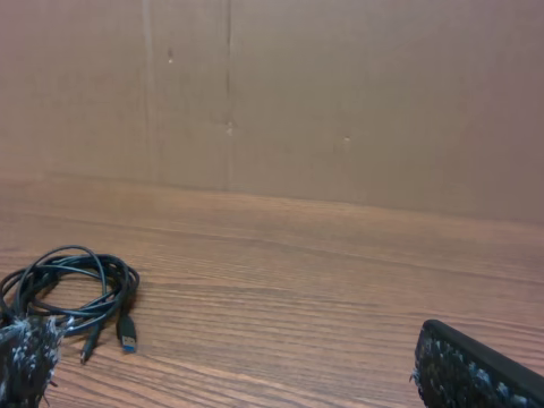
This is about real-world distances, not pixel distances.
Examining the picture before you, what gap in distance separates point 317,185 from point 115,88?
0.390m

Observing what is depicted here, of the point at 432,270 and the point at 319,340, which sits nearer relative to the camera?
the point at 319,340

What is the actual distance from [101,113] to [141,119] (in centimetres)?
7.8

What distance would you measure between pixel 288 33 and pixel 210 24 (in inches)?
4.79

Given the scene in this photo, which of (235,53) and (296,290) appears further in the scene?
(235,53)

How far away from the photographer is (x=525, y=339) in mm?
370

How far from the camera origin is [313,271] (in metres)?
0.451

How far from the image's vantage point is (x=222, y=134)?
0.622m

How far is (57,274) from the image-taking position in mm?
403

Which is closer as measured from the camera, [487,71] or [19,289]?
[19,289]

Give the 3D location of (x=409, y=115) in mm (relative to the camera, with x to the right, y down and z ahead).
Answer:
(204, -133, 567)

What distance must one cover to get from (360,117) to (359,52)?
0.094 m

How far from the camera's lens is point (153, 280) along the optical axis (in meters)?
0.414

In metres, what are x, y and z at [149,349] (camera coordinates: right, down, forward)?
(-0.111, 0.132, 0.324)

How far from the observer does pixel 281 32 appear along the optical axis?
0.547 metres

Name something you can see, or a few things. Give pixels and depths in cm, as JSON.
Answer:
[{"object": "plain brown wall", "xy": [333, 103], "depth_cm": 57.6}]

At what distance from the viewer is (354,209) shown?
616 millimetres

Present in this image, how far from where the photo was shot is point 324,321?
37.4 cm
